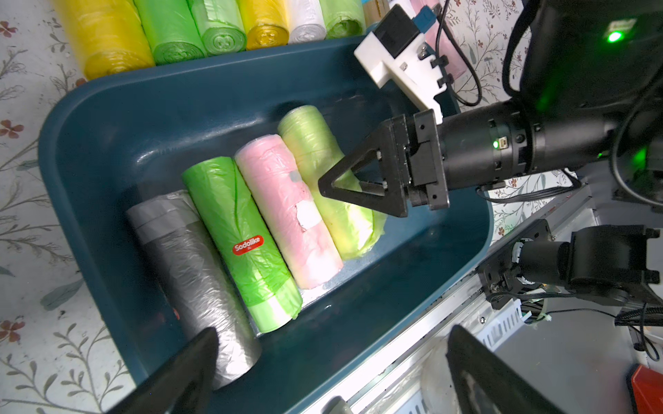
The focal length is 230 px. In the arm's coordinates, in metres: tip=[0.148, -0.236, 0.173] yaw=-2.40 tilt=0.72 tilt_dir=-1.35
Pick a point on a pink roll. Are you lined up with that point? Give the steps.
Pink roll: pixel (283, 200)
Going straight down, the gripper lands at: (278, 288)
Error right in the image ~ 0.001 m
Error up in the image ~ 0.068 m
Image right, in the arm's axes = (cos(yaw), sin(yaw)) = (cos(-2.40), sin(-2.40)) = (-0.737, -0.675)
Image up, in the arm's axes = (-sin(yaw), cos(yaw)) = (0.675, -0.737)
Move = error right * image right + error up * image up = 0.001 * (-0.737, -0.675) + 0.068 * (0.675, -0.737) = (0.045, -0.051) m
New position = tip + move = (0.148, -0.236) + (0.045, -0.051) = (0.193, -0.287) m
Length of the move = sqrt(0.045**2 + (-0.051)**2) = 0.068 m
Lined up (within 0.02 m)? 0.068 >= 0.02, so no
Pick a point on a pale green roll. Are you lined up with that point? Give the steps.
Pale green roll: pixel (311, 143)
Going straight down, the gripper lands at: (278, 288)
Error right in the image ~ 0.026 m
Error up in the image ~ 0.120 m
Image right, in the arm's axes = (cos(yaw), sin(yaw)) = (cos(-2.40), sin(-2.40)) = (-0.737, -0.675)
Image up, in the arm's axes = (-sin(yaw), cos(yaw)) = (0.675, -0.737)
Move = error right * image right + error up * image up = 0.026 * (-0.737, -0.675) + 0.120 * (0.675, -0.737) = (0.062, -0.106) m
New position = tip + move = (0.148, -0.236) + (0.062, -0.106) = (0.210, -0.342) m
Length of the move = sqrt(0.062**2 + (-0.106)**2) = 0.123 m
Lined up (within 0.02 m)? 0.123 >= 0.02, so no
